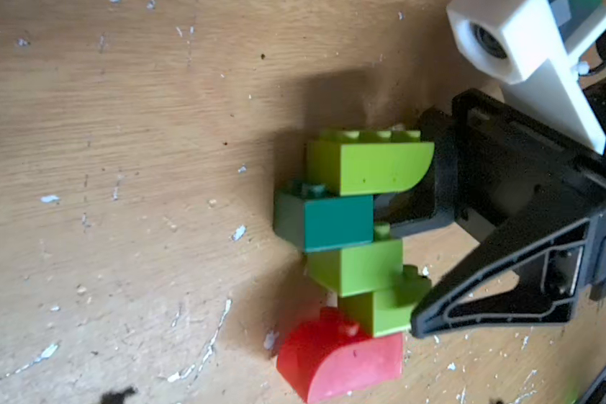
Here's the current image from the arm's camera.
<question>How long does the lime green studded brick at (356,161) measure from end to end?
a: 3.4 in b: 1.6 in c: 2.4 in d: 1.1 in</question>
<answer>c</answer>
